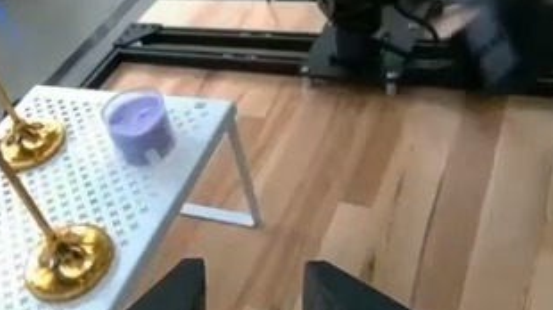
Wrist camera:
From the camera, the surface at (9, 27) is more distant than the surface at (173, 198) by 273.8 cm.
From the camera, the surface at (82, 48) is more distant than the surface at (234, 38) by 196.9 cm.
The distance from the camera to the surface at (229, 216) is 61.8 cm.
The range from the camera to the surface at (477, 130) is 66.4 cm.
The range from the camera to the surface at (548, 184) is 59.4 cm.
